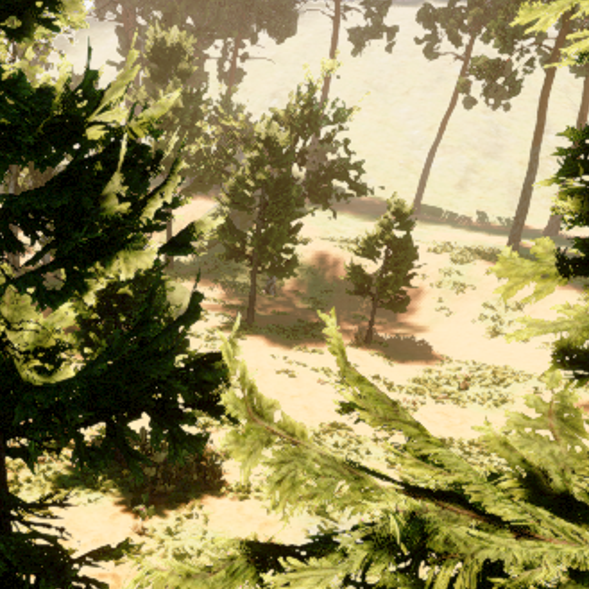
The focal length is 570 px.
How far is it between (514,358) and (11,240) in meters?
23.5

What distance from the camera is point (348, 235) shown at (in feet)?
130

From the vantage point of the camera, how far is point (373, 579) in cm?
974

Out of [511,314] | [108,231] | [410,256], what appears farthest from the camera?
[511,314]

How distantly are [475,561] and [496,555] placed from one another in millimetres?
161

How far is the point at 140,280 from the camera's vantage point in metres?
11.8

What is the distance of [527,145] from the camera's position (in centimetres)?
6898

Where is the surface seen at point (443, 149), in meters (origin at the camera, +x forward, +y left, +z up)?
(66.38, -14.84, 14.23)

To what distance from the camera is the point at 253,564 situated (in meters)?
3.37

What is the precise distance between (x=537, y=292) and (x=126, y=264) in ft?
10.8

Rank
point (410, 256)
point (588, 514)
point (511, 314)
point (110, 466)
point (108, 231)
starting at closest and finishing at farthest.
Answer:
point (108, 231) < point (588, 514) < point (110, 466) < point (410, 256) < point (511, 314)

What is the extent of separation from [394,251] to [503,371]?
22.0 feet

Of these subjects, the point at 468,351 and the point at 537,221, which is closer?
the point at 468,351

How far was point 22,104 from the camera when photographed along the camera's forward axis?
11.6 feet

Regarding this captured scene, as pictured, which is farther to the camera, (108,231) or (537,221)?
(537,221)

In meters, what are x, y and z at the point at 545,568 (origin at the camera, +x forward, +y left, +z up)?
(3.20, -1.38, -1.54)

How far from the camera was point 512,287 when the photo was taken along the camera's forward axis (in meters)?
5.18

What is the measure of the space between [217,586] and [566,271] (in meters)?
3.63

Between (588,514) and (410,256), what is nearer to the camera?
(588,514)

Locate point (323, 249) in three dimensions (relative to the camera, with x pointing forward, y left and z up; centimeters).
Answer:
(3787, -155, 246)

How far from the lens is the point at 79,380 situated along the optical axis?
4.53 m

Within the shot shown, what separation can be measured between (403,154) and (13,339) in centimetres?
6306

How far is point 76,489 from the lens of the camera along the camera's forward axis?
1124 centimetres
